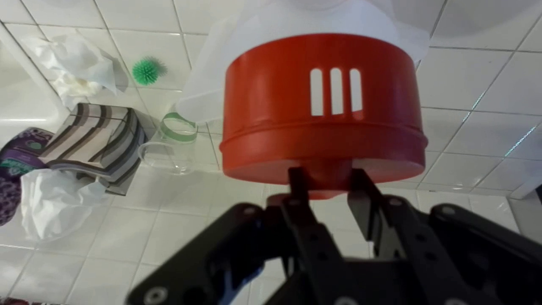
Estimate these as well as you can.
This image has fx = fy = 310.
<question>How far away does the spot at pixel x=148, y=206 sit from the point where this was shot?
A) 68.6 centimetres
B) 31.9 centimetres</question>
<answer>A</answer>
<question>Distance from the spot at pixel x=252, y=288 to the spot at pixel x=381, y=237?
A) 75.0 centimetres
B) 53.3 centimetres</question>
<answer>B</answer>
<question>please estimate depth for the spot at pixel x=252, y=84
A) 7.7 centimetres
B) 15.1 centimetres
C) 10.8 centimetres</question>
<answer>B</answer>
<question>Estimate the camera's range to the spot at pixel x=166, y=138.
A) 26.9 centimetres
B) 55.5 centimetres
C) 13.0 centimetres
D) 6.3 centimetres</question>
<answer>B</answer>
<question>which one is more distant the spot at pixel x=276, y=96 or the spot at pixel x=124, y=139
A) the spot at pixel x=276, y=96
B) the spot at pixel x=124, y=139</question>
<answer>B</answer>
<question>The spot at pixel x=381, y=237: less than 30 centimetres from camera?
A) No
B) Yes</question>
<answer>B</answer>
